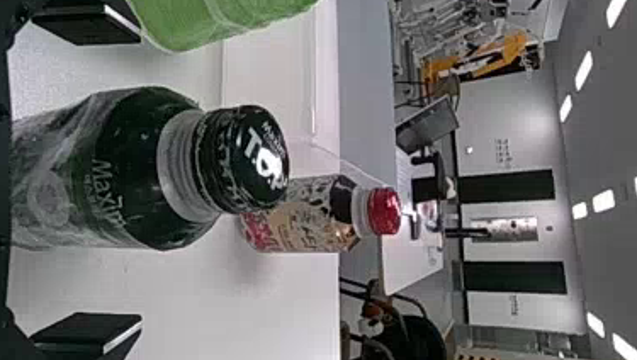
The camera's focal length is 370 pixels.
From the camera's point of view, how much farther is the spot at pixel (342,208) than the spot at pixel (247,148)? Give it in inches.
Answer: 6.2 inches.
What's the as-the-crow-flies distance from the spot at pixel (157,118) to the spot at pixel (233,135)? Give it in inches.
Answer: 0.9 inches.
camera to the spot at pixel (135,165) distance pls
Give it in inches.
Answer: 4.0 inches.
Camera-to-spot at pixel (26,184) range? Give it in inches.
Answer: 4.3 inches.
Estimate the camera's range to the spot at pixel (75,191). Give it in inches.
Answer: 4.1 inches.
